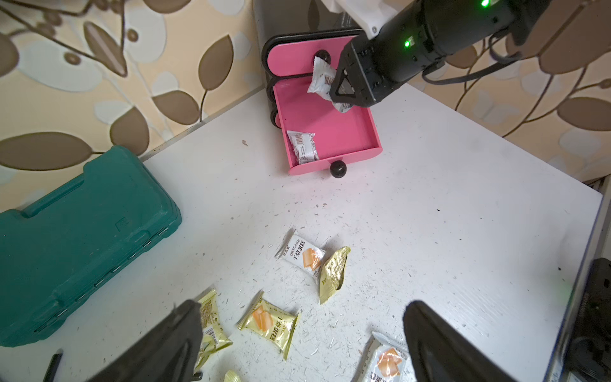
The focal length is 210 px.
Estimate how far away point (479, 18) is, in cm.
16.2
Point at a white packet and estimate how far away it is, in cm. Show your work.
Location: (302, 253)
Edges: (297, 266), (310, 243)
Size in pixels = sqrt((310 - 297)^2 + (266 - 243)^2) = 26 px
Actual size: about 4.0 cm
Distance from the camera = focal length * actual size / size in pixels = 210 * 4.0 / 26 = 32.3 cm
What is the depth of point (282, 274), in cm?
34.2
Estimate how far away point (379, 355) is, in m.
0.28
